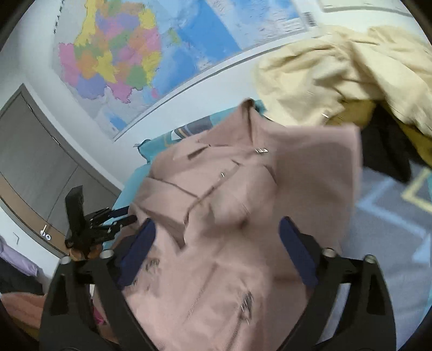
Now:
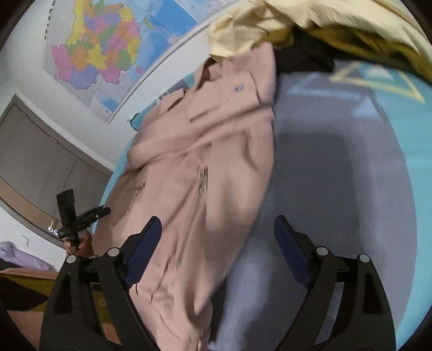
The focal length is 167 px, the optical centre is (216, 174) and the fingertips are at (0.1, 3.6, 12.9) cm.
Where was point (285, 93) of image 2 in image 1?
[354, 204]
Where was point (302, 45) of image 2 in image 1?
[385, 135]
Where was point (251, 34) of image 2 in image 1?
[327, 100]
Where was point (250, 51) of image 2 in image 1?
[324, 129]
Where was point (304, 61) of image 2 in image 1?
[381, 156]
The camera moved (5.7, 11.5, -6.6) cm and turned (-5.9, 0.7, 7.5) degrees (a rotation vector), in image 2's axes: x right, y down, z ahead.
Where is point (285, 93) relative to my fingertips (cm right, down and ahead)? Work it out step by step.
In image 1: (354, 204)
Lens distortion: too large to triangulate
Depth ≈ 20.6 cm
Right of the camera ≈ 10.0 cm
Down from the camera ≈ -11.6 cm
From the fingertips = (right, down, depth) − fingertips = (10.0, -11.6, 20.6) − (0.1, 3.6, 12.9) = (9.9, -15.2, 7.7) cm
Would closing now pinch that exact spot? no
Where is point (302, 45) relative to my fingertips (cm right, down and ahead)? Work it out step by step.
In image 1: (385, 135)
Lens distortion: too large to triangulate
Depth ≈ 16.6 cm
Right of the camera ≈ 12.8 cm
Down from the camera ≈ -19.2 cm
From the fingertips = (right, down, depth) − fingertips = (12.8, -19.2, 16.6) − (0.1, 3.6, 12.9) = (12.7, -22.8, 3.7) cm
Would closing now pinch that exact spot? no
